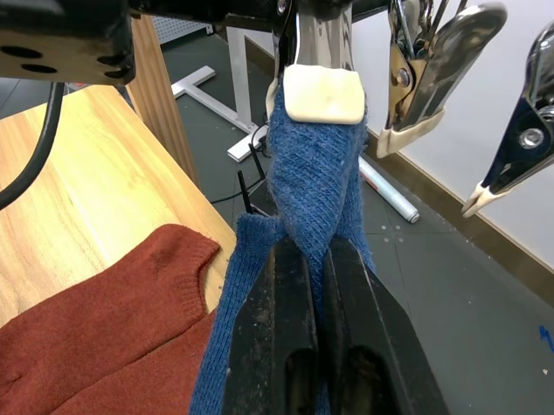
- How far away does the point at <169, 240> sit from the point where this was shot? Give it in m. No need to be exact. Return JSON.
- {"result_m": 0.29}
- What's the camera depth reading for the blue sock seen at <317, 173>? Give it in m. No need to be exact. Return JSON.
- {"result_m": 0.09}
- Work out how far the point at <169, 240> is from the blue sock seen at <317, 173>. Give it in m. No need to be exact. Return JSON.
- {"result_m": 0.23}
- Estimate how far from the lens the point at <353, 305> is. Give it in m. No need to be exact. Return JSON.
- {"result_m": 0.07}
